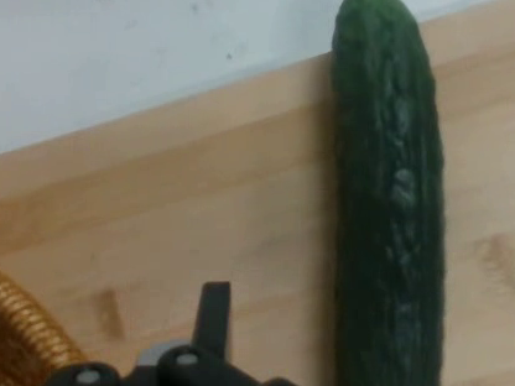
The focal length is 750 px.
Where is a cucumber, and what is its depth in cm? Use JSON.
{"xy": [388, 140], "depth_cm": 27.3}
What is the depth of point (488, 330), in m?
0.285
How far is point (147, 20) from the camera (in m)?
0.340
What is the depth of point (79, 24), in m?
0.343
